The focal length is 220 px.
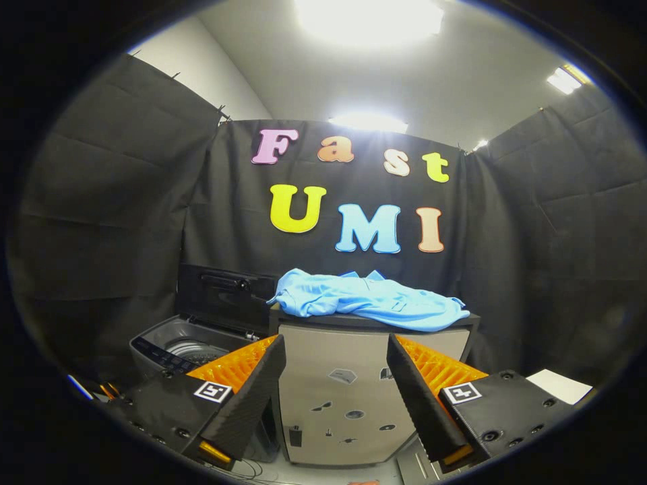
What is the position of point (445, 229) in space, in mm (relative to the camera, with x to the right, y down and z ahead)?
(727, -98, 1175)

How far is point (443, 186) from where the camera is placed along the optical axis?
122.7cm

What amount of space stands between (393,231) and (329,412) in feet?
3.479

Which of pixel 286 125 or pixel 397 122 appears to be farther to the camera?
pixel 397 122

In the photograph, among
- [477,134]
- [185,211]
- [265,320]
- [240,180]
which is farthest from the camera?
[477,134]

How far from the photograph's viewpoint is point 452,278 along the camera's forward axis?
44.68 inches

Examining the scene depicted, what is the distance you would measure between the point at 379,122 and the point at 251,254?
109.15 inches

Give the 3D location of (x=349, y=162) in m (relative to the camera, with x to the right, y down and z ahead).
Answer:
(0.149, -0.567, 1.263)

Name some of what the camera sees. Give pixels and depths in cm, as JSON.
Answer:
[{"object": "cabinet", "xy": [348, 391], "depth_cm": 31.9}]

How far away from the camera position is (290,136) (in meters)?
1.281

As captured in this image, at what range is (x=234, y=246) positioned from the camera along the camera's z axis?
3.790 ft

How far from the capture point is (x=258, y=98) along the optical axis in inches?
88.60

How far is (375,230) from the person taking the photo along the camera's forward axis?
119.2cm

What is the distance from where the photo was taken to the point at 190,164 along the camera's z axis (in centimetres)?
104.9

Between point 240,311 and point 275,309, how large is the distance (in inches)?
14.89

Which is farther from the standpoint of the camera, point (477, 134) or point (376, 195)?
point (477, 134)

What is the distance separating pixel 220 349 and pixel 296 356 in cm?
46.8

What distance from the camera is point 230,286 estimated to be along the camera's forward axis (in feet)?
2.110
